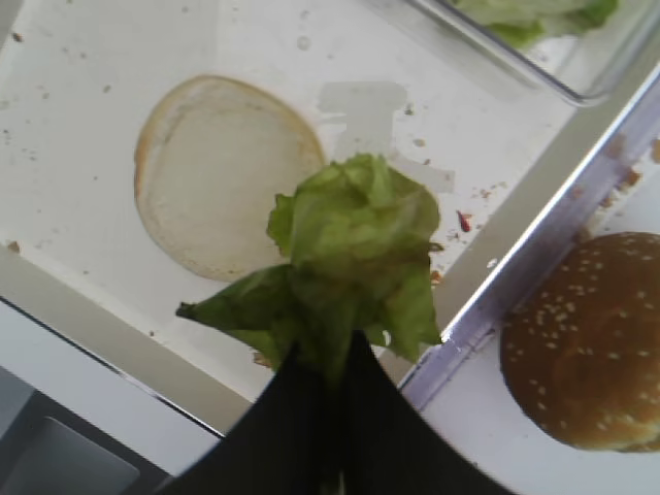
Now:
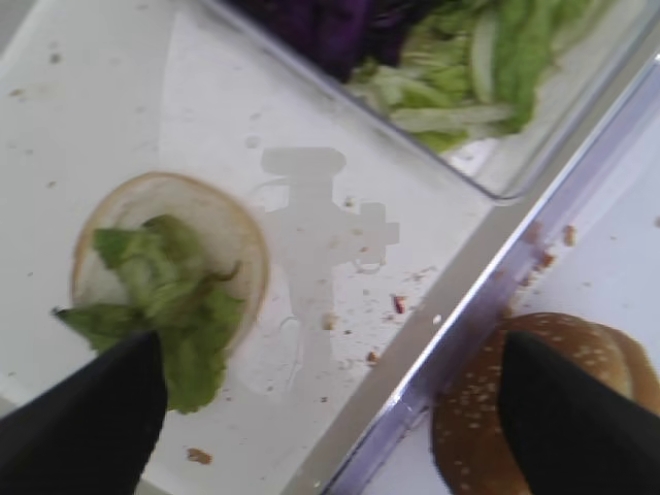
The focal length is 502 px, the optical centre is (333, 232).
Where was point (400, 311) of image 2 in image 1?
[466, 230]
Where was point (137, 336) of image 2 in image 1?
on the gripper
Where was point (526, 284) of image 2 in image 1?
[607, 204]
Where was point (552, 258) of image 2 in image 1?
[638, 176]
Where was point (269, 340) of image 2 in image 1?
hidden
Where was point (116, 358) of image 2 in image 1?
on the gripper
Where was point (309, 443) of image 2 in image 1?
hidden
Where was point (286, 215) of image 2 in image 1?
[346, 123]
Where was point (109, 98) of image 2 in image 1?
out of view
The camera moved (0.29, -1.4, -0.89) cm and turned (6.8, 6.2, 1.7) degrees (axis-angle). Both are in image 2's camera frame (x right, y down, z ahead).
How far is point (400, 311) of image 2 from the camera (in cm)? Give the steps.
In image 1: (466, 230)
Lens distortion: small
With the camera's turn undone = (466, 230) rotated by (-6.8, -6.2, -1.7) degrees = (411, 286)
Disparity in y = 286 - 311 = -25 px
Pixels from centre = 286 - 232 = 54 px
Depth = (focal length × move down - pixels from centre × move ahead) / disparity = (502 × (-1.4) - 54 × (-0.89)) / (-25) = (-702.8 - (-48.06)) / (-25) = -654.74 / (-25) = 26.2 cm
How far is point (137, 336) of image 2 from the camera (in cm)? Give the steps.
In image 1: it moves with the camera, so can't triangulate
Depth ≈ 11.2 cm
